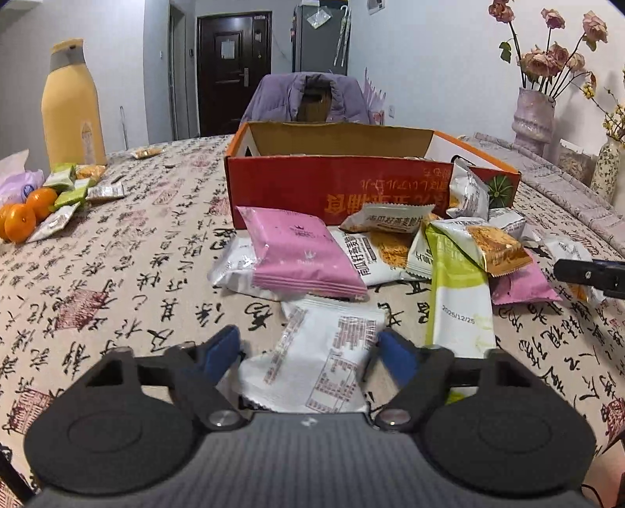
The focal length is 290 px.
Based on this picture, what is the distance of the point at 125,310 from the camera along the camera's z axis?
0.171 meters

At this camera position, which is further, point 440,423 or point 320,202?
point 320,202

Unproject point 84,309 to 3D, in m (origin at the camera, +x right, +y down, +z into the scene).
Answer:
(-0.168, 0.040, 0.165)

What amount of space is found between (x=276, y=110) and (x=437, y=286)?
1170mm

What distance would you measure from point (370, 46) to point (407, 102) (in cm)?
86.7

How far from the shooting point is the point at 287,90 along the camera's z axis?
1113 millimetres

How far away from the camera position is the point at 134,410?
0.052m

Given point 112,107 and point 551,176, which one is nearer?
point 551,176

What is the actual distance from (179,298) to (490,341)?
0.653 ft

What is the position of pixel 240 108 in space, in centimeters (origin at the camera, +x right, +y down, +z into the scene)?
(-113.8, -230.7, 414.6)

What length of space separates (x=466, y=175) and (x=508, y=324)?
0.149m

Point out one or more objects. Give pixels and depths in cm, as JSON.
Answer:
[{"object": "desk", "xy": [117, 274], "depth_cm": 20.4}, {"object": "red box", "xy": [344, 188], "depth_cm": 25.8}, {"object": "white packet", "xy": [325, 364], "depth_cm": 12.5}]

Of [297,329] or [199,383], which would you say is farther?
[297,329]

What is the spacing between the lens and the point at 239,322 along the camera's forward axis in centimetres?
17.3

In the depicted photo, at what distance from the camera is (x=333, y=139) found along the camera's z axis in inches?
17.48

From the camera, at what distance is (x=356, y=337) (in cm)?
14.0

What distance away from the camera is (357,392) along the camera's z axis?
0.121 m

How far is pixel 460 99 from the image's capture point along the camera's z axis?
1097 mm
